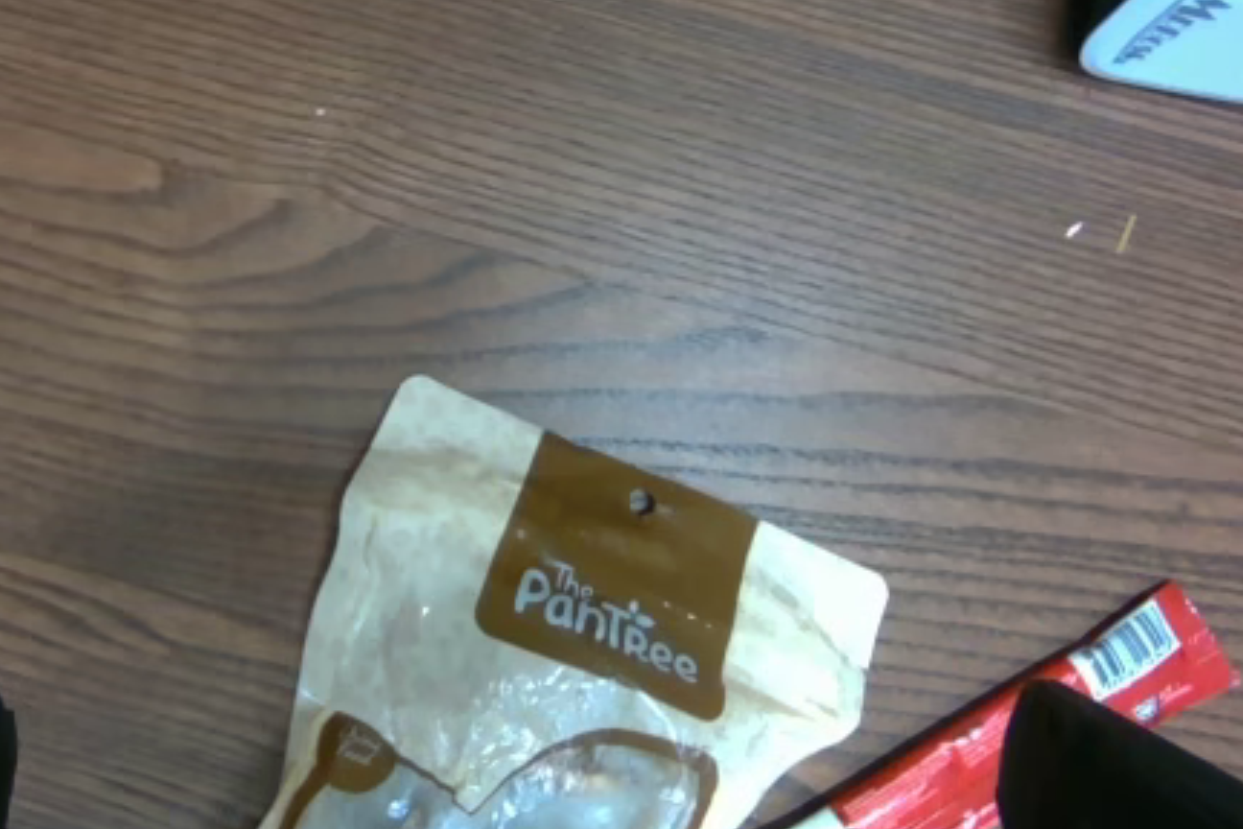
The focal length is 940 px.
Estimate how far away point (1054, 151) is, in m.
0.293
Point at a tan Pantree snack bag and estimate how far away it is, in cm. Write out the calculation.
Position in the image: (591, 643)
Edge pixels: (305, 643), (767, 787)
Size in pixels = √((767 - 305)² + (787 - 643)²) = 484 px
Actual size ≈ 13.6 cm
Depth = focal length · actual size / size in pixels = 940 · 13.6 / 484 = 26.4 cm
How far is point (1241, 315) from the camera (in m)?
0.291
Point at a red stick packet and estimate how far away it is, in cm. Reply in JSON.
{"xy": [899, 818], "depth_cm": 26.6}
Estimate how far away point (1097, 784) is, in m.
0.075
